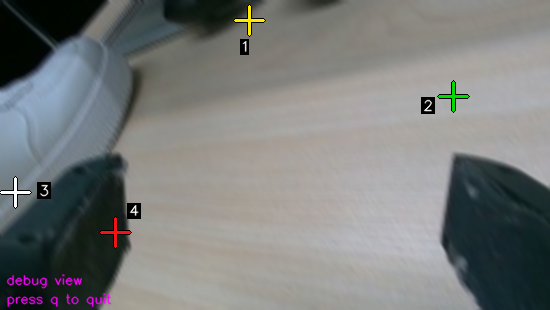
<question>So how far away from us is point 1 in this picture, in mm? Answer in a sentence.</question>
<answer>The depth of point 1 is 314 millimetres.</answer>
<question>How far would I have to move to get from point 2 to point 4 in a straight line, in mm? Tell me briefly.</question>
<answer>Straight-line distance, point 2 to point 4: 124 millimetres.</answer>
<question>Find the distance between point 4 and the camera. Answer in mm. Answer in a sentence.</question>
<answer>Seen from the camera, point 4 lies at a depth of 92 millimetres.</answer>
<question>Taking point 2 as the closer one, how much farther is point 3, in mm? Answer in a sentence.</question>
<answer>Relative to the camera, point 3 is deeper than point 2 by 110 millimetres.</answer>
